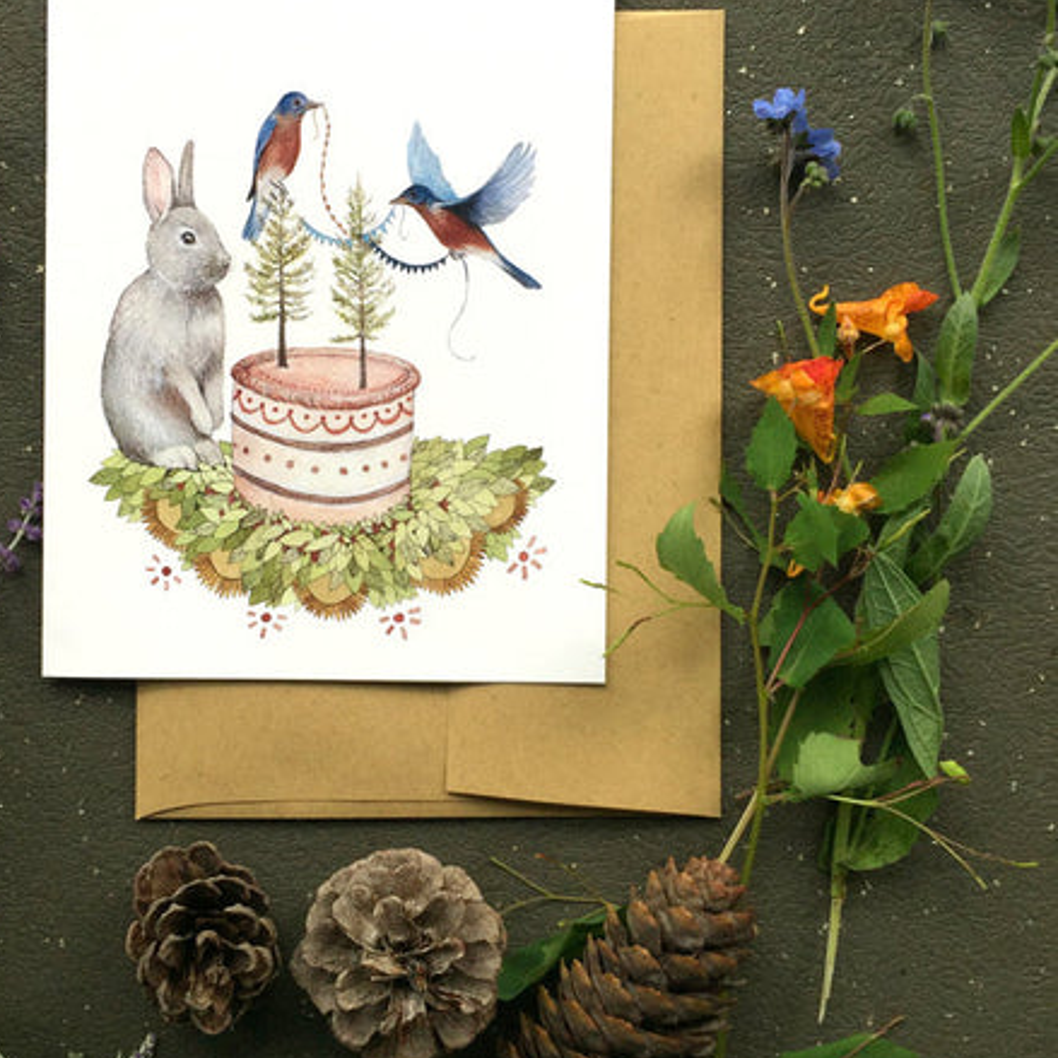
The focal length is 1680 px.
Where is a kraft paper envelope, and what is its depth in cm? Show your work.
Pixel: (649, 483)
Edges: (389, 815), (721, 13)
Apparent span = sqrt((721 - 389)^2 + (815 - 13)^2) = 868 px
Actual span: about 19.7 cm
Distance = focal length * actual span / apparent span = 1680 * 19.7 / 868 = 38.1 cm
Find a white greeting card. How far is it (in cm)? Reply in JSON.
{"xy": [326, 280], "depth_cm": 38.3}
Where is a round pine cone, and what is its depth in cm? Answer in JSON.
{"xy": [401, 957], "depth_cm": 35.3}
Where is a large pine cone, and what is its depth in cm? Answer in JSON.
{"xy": [635, 998], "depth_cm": 34.8}
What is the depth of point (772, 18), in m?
0.383
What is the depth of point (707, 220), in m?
0.381
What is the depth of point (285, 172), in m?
0.382
